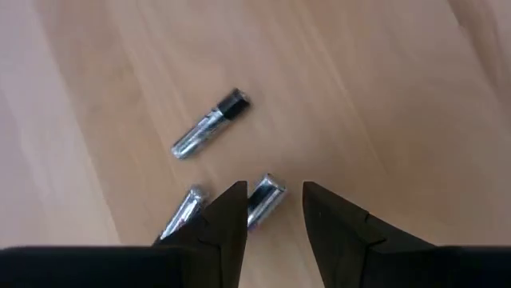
Query: Let me know the length of the silver Energizer battery seen at (235, 103). (Unit: cm) Round it. Number only.
Result: 4
